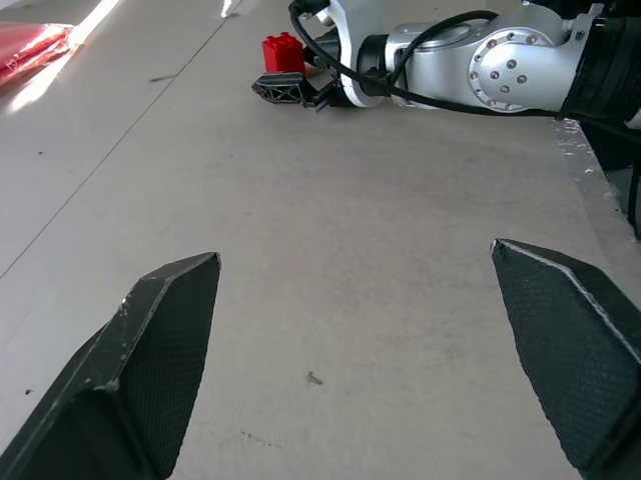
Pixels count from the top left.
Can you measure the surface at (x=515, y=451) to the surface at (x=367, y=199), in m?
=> About 0.173 meters
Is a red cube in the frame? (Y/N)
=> Y
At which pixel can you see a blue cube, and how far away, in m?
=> Not in view
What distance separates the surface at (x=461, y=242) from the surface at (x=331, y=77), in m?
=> About 0.228 meters
